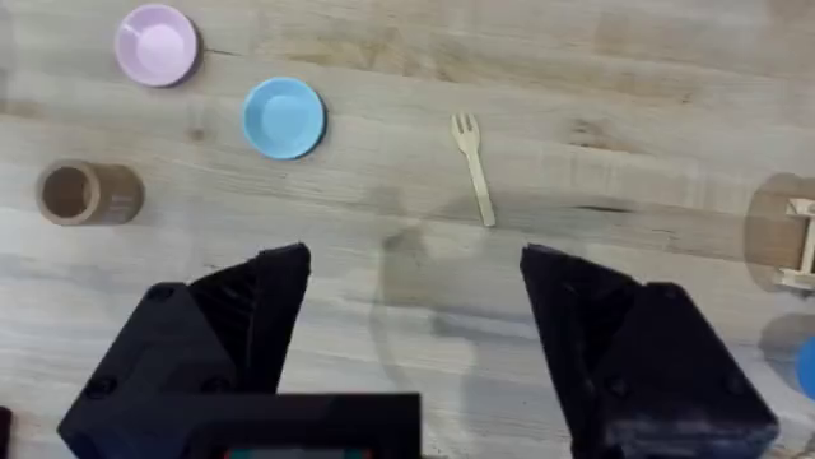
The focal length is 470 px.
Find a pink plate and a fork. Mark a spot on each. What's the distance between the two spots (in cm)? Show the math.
Pink plate: pixel (157, 38), depth ≈ 45.6 cm
Fork: pixel (465, 126), depth ≈ 45.9 cm
Offset in the image plane ≈ 31.4 cm
Depth offset = 45.9 − 45.6 = 0.3 cm
Distance = √(offset in the image plane² + depth offset²) = √(31.4² + 0.3²) = 31.4 cm
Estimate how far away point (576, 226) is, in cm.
46.2
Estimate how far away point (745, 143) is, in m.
0.462
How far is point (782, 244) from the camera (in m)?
0.462
